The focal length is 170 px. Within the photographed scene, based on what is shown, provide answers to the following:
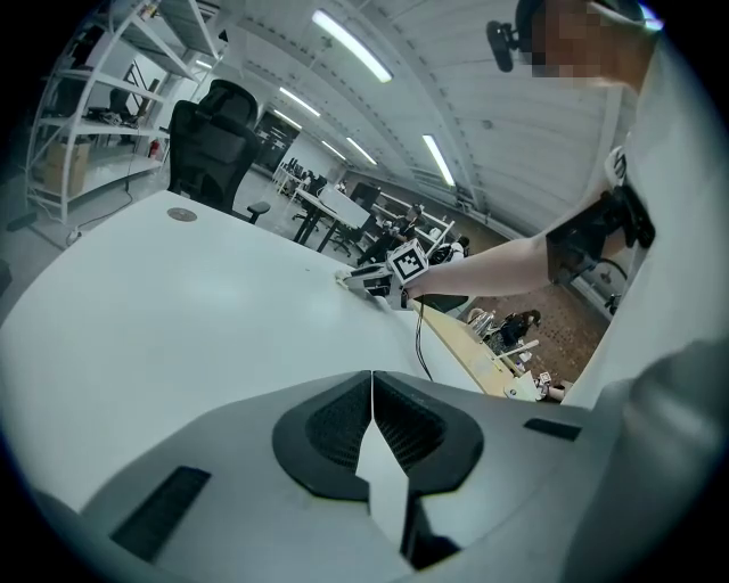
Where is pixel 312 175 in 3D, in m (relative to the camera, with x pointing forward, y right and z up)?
(4.708, -1.705, 3.615)

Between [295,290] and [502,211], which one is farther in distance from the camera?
[502,211]

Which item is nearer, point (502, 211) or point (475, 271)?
point (475, 271)

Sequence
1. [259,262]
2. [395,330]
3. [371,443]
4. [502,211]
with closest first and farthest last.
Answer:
[371,443] < [259,262] < [395,330] < [502,211]

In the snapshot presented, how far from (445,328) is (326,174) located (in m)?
5.81

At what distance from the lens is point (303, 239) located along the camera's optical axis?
2133mm

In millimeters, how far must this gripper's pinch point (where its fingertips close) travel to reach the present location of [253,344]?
130

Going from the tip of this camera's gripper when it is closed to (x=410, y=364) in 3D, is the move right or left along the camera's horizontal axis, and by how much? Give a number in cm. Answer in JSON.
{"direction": "right", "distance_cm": 7.6}

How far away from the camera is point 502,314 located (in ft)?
9.37

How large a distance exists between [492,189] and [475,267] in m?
3.60

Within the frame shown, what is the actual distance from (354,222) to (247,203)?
88.27 inches

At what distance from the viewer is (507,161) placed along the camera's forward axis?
1.70 meters

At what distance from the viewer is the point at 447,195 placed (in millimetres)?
3576

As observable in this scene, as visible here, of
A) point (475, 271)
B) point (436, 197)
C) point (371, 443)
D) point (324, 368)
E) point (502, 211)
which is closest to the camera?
point (371, 443)

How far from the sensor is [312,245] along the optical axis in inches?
111.18

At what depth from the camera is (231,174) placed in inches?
20.23

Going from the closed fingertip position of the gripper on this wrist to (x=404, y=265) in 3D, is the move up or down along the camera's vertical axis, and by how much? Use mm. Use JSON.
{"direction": "up", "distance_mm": 106}

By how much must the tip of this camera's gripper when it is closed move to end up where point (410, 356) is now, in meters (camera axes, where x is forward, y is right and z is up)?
(0.226, 0.082, -0.084)

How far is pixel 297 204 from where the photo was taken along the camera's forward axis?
4.53 metres

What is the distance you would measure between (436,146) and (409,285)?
2.94 meters

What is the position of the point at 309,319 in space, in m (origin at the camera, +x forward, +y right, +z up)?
(0.241, -0.084, -0.042)

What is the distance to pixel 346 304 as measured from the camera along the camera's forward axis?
0.35 meters

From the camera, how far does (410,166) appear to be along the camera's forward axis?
375.1 cm

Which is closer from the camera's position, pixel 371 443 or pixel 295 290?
pixel 371 443

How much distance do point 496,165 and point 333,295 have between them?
3.30 meters

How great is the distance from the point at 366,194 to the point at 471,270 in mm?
4363

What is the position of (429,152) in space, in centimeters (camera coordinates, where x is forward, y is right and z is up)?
(285.1, 129.0, 284.3)
